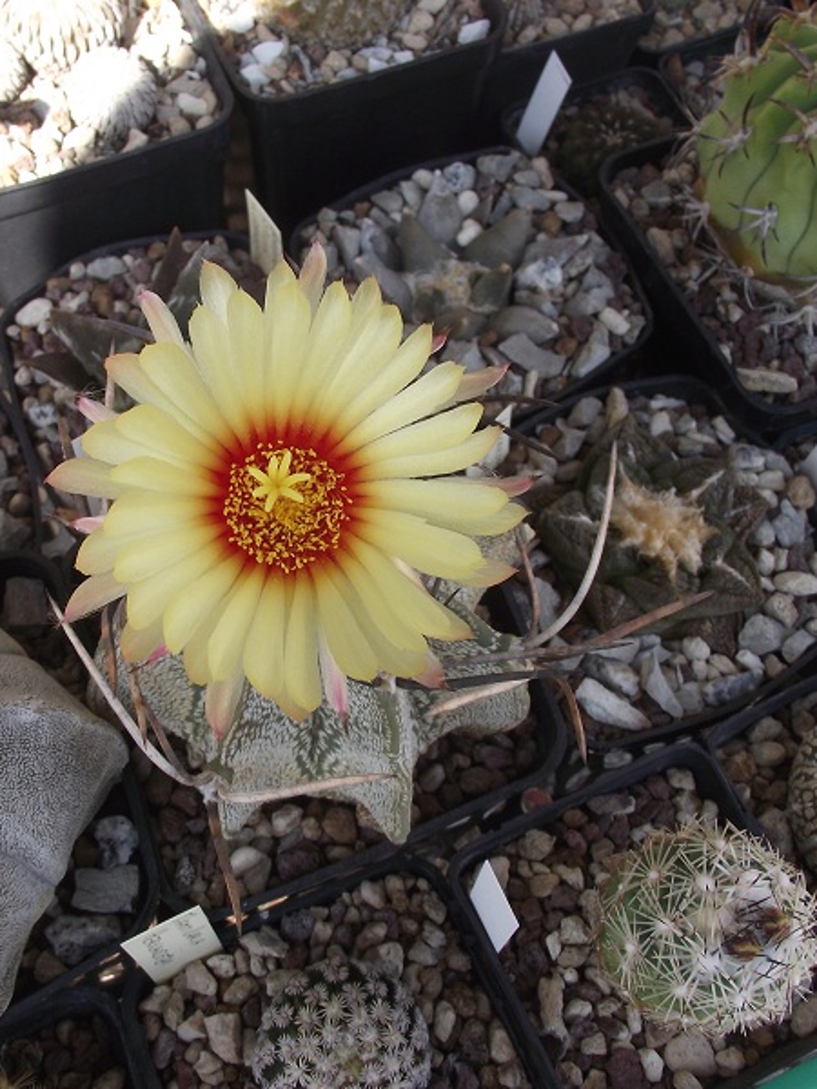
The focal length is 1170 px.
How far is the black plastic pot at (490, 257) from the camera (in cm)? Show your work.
Edges: (381, 181), (630, 349)
Actual span ≈ 9.6 cm
Span in the image = √((630 − 381)² + (349 − 181)²) = 300 px
Depth = focal length × actual span / span in the image = 1170 × 9.6 / 300 = 37.4 cm
